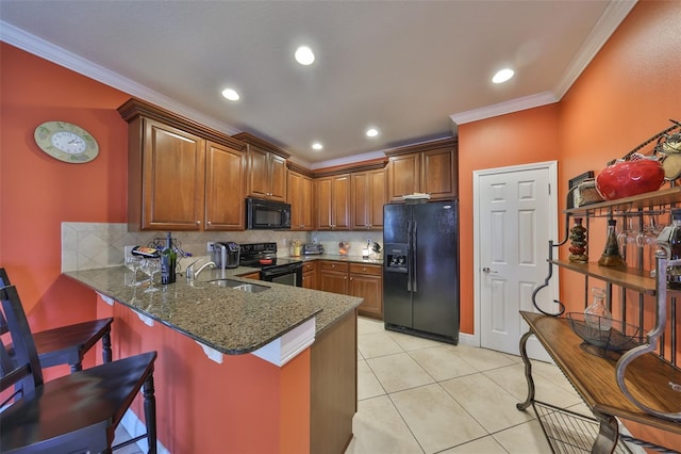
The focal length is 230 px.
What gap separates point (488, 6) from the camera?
141 centimetres

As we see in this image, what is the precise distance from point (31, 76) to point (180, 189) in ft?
3.88

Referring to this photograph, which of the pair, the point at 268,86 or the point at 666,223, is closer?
the point at 666,223

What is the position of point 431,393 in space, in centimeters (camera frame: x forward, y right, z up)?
(194, 77, -140)

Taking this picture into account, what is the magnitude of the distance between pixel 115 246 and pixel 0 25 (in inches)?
65.2

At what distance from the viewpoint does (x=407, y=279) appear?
3051 mm

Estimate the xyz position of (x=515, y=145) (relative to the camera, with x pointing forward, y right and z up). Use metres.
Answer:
(2.51, 1.91, 0.89)

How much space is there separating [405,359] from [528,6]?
118 inches

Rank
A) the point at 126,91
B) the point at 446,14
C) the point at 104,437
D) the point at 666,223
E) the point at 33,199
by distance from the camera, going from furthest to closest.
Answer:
the point at 126,91 > the point at 33,199 > the point at 446,14 > the point at 666,223 > the point at 104,437

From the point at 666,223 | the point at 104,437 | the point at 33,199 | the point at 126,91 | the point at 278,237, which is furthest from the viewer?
the point at 278,237

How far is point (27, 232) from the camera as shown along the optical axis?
1692mm

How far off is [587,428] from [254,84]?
12.3ft

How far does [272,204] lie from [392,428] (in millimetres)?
2795

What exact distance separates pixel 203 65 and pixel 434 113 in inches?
92.8

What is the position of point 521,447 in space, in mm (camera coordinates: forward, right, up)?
(1454, 1147, -1390)

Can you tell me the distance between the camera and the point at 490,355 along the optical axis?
2.51m

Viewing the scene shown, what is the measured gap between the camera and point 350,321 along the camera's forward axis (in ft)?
4.72

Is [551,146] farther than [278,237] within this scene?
No

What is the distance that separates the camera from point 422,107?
2.54 metres

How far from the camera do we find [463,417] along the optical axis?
5.54ft

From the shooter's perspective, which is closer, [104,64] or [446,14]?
[446,14]

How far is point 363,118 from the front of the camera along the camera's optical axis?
2811 mm

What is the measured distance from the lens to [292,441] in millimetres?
896
